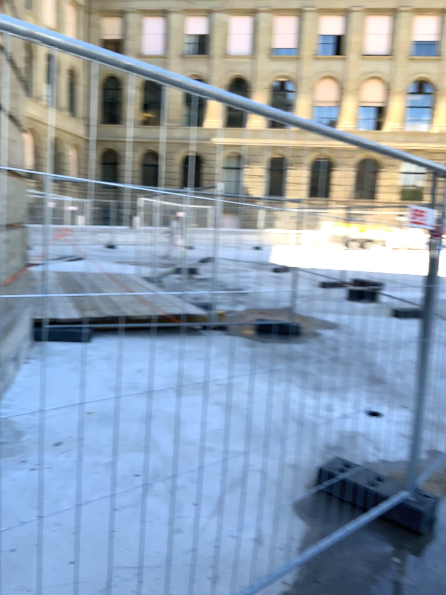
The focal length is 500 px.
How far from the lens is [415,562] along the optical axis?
2.51m

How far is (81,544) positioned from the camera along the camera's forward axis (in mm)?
2465

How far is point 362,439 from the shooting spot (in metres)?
3.77

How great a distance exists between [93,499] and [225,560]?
2.79 feet

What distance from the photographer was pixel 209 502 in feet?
9.44

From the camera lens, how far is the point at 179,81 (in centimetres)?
134

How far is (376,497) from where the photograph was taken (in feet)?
9.71

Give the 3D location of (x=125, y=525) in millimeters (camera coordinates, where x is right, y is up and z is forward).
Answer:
(-515, -1199, 2615)

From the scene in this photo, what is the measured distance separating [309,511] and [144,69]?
2.51 metres

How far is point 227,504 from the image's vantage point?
9.42ft

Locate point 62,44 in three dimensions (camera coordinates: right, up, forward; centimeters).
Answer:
(-37, 58, 115)

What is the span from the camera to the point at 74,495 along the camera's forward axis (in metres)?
2.86

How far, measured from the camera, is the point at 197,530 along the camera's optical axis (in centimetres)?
263

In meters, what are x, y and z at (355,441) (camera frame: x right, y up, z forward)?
(0.98, -1.09, 3.73)
